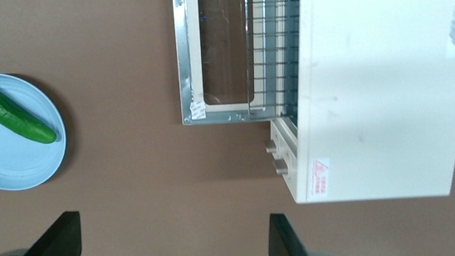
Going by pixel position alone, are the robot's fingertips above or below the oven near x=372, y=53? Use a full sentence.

The robot's fingertips appear below the oven near x=372, y=53 in the photo.

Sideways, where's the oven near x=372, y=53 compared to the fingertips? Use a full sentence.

The sideways correction needed to align the end effector with the oven near x=372, y=53 is 203 mm to the right.

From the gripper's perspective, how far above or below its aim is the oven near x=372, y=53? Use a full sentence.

For the arm to point straight at the oven near x=372, y=53, its up/down shift in the gripper's own frame is 83 mm up.

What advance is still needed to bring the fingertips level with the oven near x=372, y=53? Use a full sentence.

Looking down the gripper's axis, the fingertips are behind the oven near x=372, y=53 by 220 mm.

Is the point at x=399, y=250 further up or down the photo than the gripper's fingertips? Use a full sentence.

In the photo, the point at x=399, y=250 appears further down.

